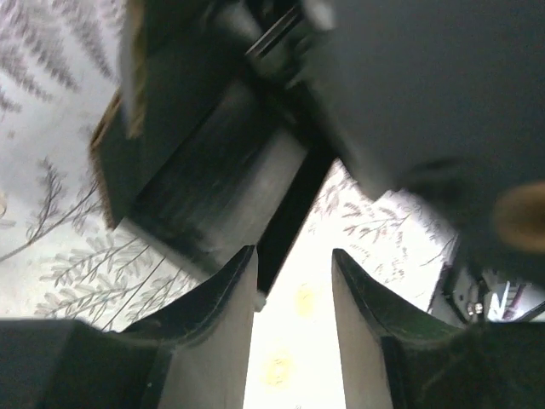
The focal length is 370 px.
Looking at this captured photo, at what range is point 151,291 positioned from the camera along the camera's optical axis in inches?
6.94

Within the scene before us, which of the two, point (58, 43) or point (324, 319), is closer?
point (58, 43)

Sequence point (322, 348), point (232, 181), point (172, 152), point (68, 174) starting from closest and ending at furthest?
point (68, 174), point (172, 152), point (232, 181), point (322, 348)

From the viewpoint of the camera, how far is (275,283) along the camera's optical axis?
0.714ft

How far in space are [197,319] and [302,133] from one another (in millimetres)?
187

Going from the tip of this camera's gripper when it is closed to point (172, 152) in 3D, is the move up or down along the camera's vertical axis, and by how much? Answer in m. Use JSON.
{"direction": "up", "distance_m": 0.046}

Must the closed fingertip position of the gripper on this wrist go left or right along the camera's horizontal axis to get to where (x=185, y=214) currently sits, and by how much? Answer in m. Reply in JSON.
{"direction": "left", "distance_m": 0.054}

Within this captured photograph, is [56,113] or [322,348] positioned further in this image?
[322,348]

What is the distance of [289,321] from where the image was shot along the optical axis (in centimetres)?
22.0

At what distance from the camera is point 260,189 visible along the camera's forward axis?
221 millimetres

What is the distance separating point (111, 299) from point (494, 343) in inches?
6.46

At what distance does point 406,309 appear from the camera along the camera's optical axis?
0.082 m

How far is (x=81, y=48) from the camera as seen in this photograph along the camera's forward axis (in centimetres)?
17.6

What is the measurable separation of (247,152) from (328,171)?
0.218 feet

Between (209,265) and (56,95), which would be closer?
(56,95)

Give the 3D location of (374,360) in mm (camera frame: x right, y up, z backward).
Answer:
(19, -29, -66)

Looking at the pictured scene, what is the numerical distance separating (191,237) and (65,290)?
0.194ft

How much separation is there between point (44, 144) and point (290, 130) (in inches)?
5.39

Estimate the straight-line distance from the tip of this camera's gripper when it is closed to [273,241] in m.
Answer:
0.072

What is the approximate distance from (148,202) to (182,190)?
0.019 meters

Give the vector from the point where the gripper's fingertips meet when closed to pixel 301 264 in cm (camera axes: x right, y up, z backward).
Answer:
(0.9, -1.8, -8.4)

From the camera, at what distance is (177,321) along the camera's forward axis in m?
0.077

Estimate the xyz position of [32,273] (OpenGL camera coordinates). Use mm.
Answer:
(-94, -27, -151)

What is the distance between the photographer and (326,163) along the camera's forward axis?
10.09 inches

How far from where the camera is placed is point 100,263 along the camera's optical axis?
16.6cm

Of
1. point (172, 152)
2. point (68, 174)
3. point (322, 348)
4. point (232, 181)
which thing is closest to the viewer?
point (68, 174)

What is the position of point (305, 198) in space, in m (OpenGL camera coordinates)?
(0.022, 0.004, -0.239)
